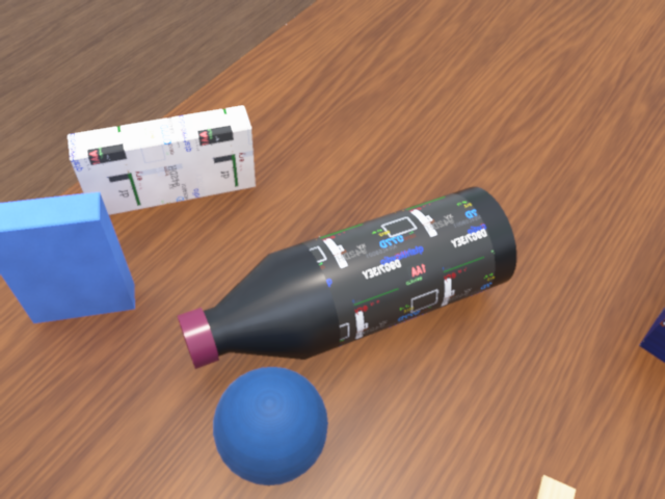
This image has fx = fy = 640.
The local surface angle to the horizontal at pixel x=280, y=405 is 9°.
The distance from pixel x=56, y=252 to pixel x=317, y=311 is 136 millimeters.
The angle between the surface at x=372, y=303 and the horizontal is 55°.
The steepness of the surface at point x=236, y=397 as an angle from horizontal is 37°.
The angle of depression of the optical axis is 54°.
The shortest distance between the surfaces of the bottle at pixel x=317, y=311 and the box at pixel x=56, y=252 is 40 millimeters.
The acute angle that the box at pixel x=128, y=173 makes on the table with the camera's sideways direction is 17°.
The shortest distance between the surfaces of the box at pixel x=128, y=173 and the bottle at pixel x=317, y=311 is 83 millimeters.
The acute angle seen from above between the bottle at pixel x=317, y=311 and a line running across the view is 24°.
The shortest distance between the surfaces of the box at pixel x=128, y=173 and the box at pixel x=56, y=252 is 56 millimeters.
